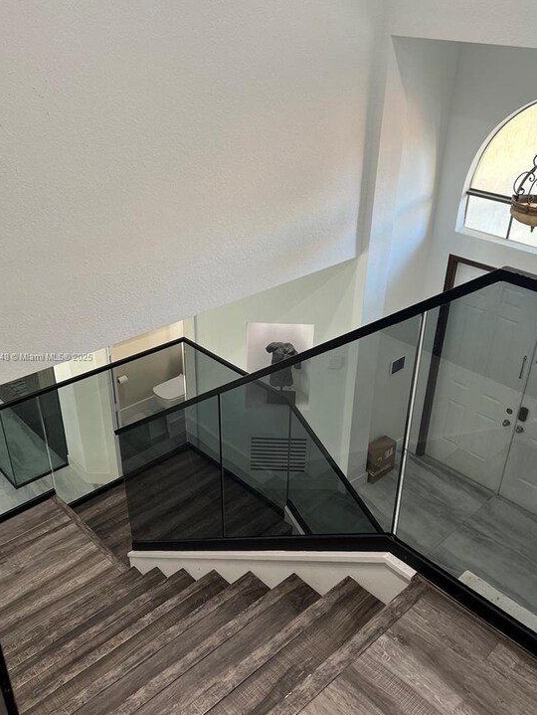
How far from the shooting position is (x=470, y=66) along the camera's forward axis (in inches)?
192

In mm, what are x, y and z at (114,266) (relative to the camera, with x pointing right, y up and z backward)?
(-822, 490, -3259)

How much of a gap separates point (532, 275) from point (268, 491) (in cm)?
237

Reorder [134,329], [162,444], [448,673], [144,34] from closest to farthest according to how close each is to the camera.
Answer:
1. [448,673]
2. [144,34]
3. [134,329]
4. [162,444]

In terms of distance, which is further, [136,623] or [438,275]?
[438,275]

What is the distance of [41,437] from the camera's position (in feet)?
17.4

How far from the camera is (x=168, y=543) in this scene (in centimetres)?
458

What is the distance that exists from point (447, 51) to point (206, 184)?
2543 millimetres

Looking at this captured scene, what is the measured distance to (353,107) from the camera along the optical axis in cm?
411

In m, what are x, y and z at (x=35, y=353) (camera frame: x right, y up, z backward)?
(-1.19, 0.02, -3.13)

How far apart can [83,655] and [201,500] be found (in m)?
1.30

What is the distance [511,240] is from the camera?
526cm

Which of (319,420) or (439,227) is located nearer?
(319,420)

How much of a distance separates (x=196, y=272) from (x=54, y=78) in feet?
4.29

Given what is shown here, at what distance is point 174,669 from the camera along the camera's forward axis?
2910 millimetres

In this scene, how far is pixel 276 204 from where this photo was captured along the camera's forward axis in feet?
12.9

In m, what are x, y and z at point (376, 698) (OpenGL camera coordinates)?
(0.39, -1.23, -2.18)

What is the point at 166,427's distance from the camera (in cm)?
489

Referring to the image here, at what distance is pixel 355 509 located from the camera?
3.10 m

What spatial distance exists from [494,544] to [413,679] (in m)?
0.66

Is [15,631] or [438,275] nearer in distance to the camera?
[15,631]

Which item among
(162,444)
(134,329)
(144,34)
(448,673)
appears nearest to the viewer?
(448,673)

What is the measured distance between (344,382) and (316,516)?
870 millimetres
